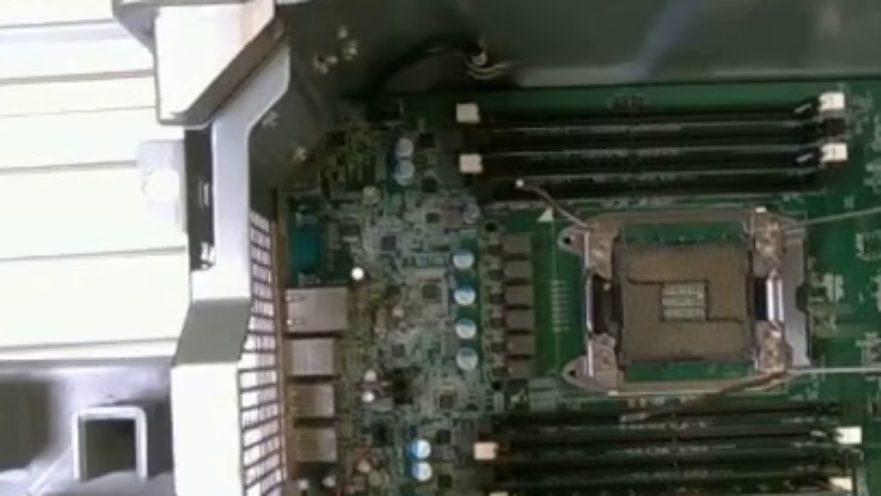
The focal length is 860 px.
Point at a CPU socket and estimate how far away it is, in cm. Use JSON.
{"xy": [691, 310], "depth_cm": 35.6}
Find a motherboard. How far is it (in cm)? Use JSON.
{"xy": [654, 360], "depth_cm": 35.8}
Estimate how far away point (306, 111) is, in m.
0.264
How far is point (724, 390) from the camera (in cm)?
36.0
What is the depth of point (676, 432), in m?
0.360
